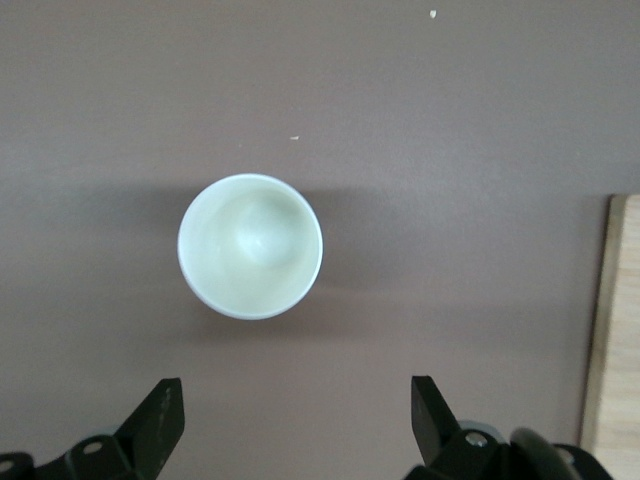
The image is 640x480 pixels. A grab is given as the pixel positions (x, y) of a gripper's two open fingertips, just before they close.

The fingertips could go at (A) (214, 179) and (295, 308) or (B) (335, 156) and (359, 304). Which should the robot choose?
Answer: A

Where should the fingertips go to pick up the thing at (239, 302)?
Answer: [[218, 176], [297, 307]]

